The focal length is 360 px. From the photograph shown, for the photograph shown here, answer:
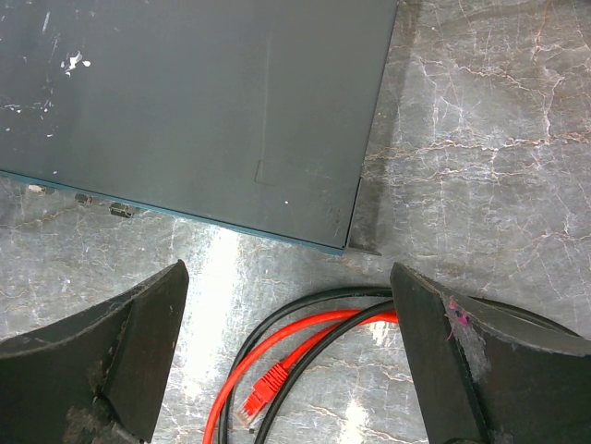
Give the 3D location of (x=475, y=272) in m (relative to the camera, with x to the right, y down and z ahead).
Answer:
(0.117, 0.032, 0.232)

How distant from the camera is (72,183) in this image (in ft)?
0.74

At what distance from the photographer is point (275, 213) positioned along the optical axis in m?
0.21

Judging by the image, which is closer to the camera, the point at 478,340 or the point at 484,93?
the point at 478,340

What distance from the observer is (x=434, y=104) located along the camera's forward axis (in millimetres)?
240

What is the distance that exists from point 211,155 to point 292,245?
8.1 cm

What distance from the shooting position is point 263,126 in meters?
0.21

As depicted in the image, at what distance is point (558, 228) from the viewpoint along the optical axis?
0.23 meters

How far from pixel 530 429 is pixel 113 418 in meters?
0.09

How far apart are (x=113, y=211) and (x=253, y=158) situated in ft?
0.36

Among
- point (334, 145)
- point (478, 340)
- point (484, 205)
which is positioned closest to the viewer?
point (478, 340)

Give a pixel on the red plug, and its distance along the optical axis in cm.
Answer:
[260, 393], 23.0 cm

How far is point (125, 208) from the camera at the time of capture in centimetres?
24.1

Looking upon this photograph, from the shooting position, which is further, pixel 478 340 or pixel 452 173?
pixel 452 173

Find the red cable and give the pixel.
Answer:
(306,346)

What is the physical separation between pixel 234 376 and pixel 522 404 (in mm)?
204

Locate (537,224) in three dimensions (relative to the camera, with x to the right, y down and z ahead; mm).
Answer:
(156, 1, 228)

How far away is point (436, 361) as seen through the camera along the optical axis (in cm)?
10.5

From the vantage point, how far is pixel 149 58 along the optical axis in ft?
0.73
